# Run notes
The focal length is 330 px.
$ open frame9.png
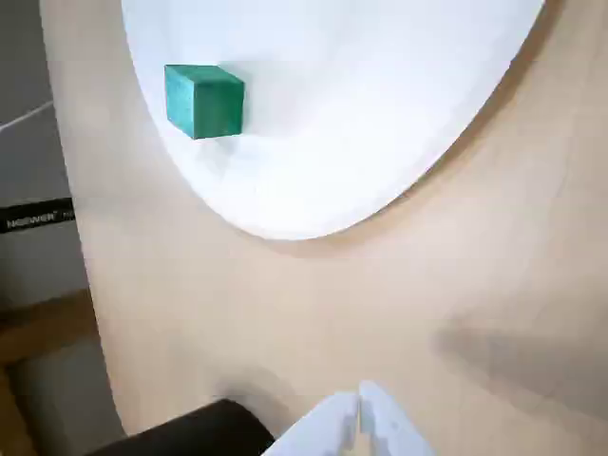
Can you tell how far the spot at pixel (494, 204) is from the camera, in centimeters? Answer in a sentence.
The depth is 9.3 centimeters.

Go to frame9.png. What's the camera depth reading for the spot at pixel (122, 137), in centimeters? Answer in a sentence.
I'd say 22.0 centimeters.

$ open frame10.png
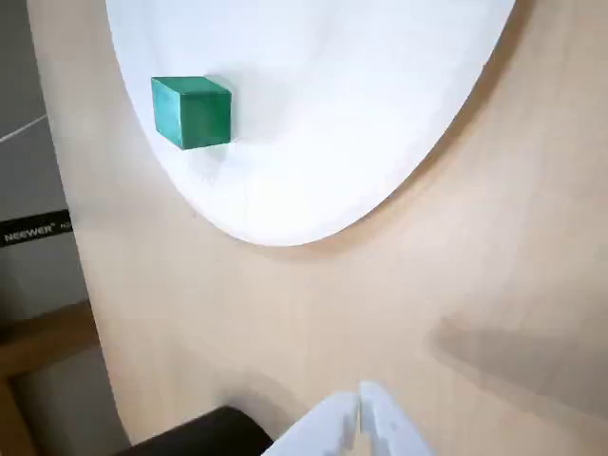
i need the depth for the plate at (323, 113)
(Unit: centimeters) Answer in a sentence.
The camera is 11.1 centimeters from the plate at (323, 113).

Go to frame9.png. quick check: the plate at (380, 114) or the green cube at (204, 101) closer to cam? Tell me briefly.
Going with the plate.

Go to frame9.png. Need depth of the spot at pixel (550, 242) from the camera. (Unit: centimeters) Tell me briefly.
Estimated at 8.7 centimeters.

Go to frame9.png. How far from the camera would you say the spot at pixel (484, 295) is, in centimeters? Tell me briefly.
10.1 centimeters.

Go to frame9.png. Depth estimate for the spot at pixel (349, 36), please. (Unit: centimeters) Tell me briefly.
About 10.1 centimeters from the camera.

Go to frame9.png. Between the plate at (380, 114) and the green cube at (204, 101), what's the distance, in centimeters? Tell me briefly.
Somewhere around 6.4 centimeters.

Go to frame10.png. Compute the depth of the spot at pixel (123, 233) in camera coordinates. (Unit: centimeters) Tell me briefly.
Approximately 25.1 centimeters.

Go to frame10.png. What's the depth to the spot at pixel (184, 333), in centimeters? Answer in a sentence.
It's 23.4 centimeters away.

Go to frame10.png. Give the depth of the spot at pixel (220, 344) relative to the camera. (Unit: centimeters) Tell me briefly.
20.7 centimeters, roughly.

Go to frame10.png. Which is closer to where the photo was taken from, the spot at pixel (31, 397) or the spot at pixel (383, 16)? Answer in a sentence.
The spot at pixel (383, 16) is nearer.

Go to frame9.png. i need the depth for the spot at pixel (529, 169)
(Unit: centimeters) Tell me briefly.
About 8.5 centimeters.

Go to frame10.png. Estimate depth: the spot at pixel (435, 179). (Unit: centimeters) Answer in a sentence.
I'd estimate 9.9 centimeters.

